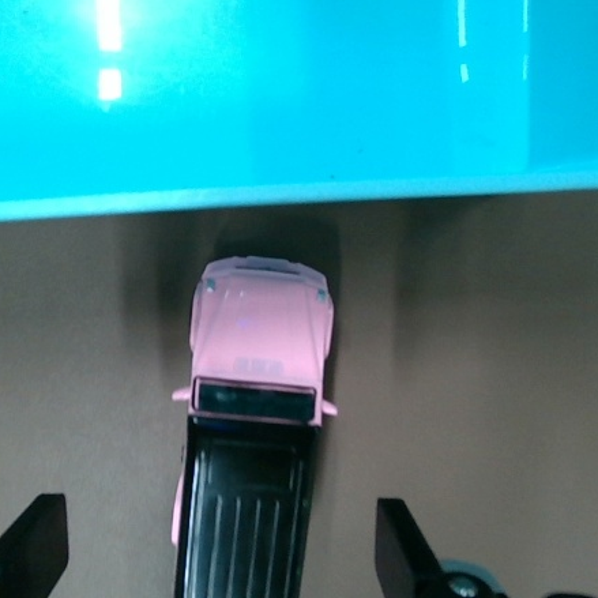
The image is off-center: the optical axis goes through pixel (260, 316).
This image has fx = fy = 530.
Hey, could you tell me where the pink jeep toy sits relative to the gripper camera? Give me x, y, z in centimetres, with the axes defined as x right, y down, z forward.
[0.0, -0.1, 19.1]

